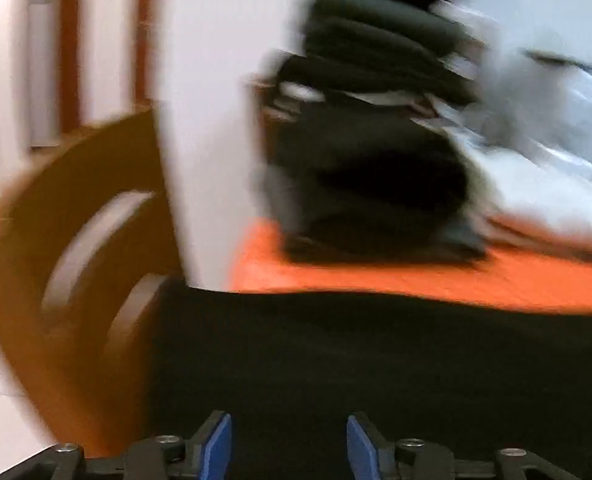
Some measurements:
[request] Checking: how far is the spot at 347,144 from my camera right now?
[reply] 40.5 cm.
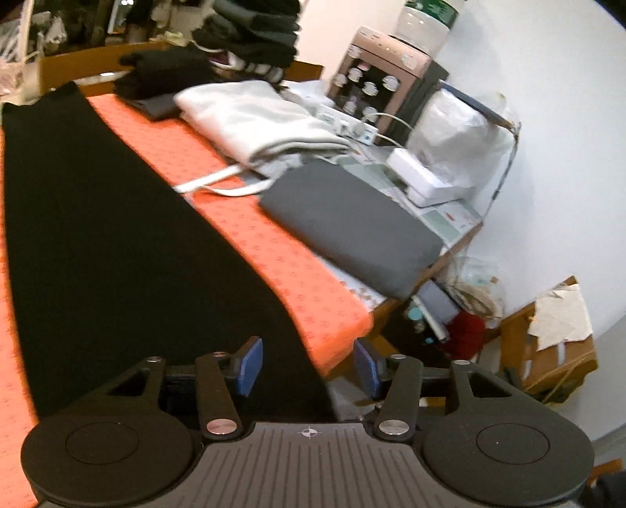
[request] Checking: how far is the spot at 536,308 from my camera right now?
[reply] 75.3 cm.
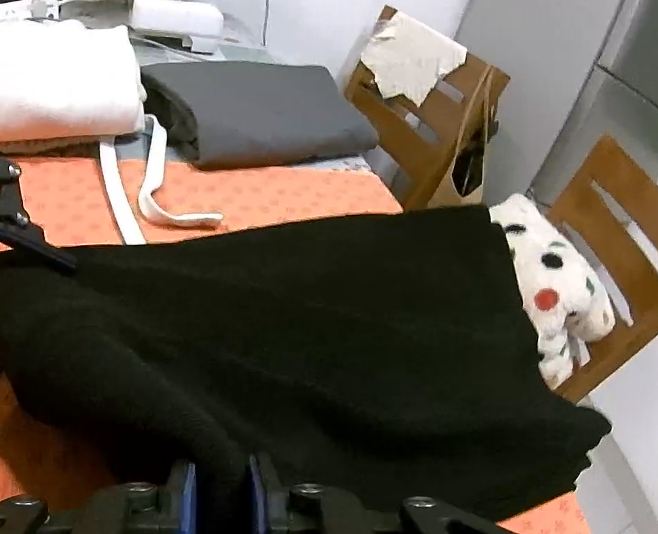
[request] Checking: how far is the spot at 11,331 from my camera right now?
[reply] 21.3 cm.
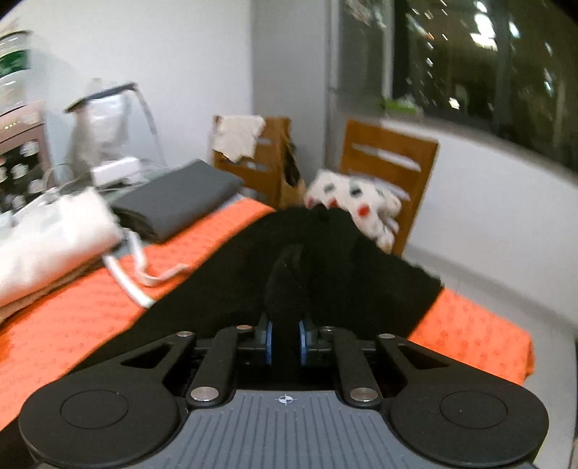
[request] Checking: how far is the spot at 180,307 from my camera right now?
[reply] 27.7 cm.
